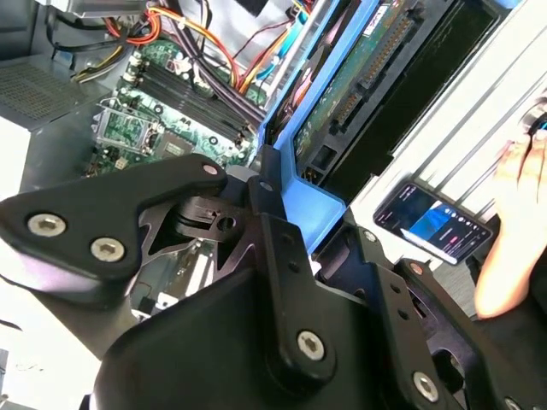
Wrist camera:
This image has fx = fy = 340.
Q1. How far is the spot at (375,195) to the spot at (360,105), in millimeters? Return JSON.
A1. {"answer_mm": 369}

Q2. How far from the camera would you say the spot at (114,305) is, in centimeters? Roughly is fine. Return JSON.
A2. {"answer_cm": 7}

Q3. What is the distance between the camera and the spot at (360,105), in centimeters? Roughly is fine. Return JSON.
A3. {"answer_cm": 12}

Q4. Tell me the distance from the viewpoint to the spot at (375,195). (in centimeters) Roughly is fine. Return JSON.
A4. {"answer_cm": 47}

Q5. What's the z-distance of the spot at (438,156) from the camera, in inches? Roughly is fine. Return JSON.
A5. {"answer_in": 17}

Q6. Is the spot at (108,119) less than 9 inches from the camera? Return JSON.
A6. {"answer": false}

